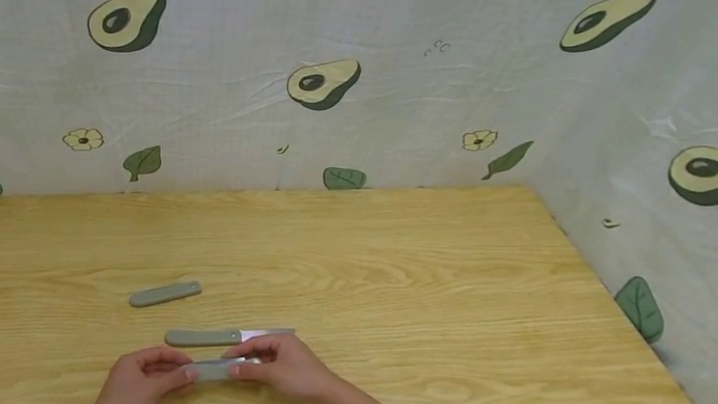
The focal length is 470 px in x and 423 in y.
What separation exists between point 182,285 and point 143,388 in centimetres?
20.6

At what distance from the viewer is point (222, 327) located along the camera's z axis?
627mm

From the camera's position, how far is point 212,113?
647 mm

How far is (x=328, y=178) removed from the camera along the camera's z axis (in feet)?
2.72

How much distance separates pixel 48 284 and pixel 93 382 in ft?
0.57

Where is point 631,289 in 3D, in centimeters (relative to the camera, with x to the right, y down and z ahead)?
(37.0, 13.3, 79.2)

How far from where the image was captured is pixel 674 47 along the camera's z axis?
0.67 meters

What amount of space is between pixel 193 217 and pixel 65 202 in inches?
8.77

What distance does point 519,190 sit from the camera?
38.64 inches

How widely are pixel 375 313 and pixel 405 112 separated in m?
0.33

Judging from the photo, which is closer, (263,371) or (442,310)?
(263,371)

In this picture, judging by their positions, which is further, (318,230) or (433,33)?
(318,230)

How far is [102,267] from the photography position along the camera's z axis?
0.65 metres

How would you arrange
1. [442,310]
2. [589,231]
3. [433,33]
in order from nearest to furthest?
[433,33], [442,310], [589,231]

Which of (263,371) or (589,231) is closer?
(263,371)

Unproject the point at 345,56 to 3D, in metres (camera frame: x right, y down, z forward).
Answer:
(-0.016, -0.207, 0.609)

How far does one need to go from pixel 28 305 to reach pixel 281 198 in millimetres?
433

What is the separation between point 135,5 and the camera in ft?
1.58

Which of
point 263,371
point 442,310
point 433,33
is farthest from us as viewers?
point 442,310

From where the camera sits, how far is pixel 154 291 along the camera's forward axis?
0.64 m

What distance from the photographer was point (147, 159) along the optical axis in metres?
0.70

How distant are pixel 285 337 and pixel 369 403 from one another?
118 mm

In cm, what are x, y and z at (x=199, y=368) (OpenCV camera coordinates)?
(-17.9, 21.1, 52.8)
